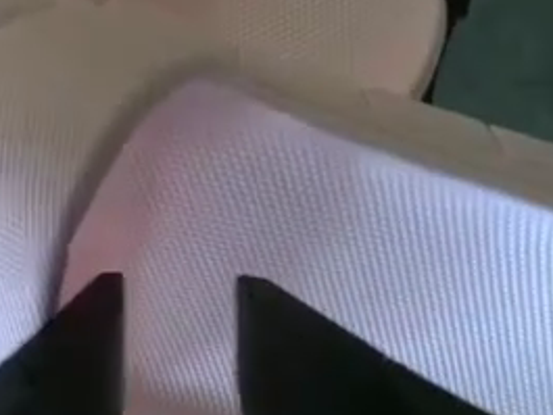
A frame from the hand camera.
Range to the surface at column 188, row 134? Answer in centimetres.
11.8 cm
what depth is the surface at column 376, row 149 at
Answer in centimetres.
12.2 cm
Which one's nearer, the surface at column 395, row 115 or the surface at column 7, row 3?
the surface at column 7, row 3
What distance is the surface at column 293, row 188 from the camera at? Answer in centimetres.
12.7 cm
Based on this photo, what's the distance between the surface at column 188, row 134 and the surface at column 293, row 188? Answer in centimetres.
2.2 cm
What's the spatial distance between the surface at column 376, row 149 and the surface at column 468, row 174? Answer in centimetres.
1.6 cm
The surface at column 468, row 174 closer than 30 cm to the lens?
yep
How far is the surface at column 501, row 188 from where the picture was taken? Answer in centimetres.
12.5 cm
